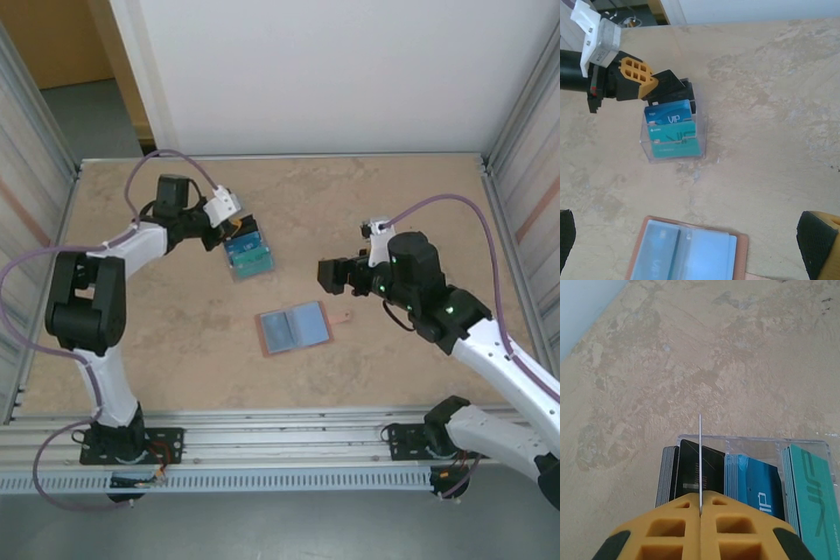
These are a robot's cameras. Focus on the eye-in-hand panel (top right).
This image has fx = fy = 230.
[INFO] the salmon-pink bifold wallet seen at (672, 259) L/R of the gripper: left
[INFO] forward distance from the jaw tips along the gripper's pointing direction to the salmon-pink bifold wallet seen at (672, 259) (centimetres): 13
